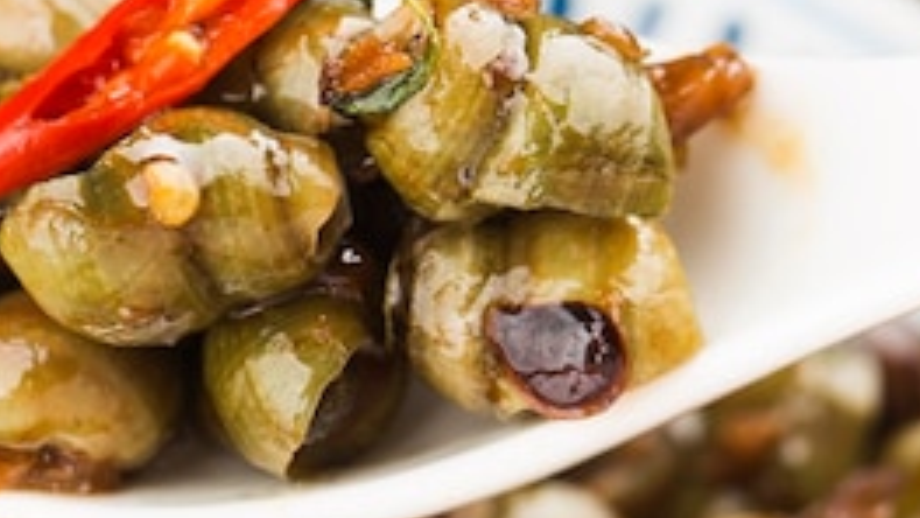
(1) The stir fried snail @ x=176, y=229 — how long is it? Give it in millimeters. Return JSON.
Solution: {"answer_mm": 20}
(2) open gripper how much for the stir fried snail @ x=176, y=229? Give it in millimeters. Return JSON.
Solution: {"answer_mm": 12}
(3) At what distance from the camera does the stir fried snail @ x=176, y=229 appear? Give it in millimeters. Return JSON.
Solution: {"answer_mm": 219}
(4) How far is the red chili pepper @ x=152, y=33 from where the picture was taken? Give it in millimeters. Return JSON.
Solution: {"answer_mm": 229}
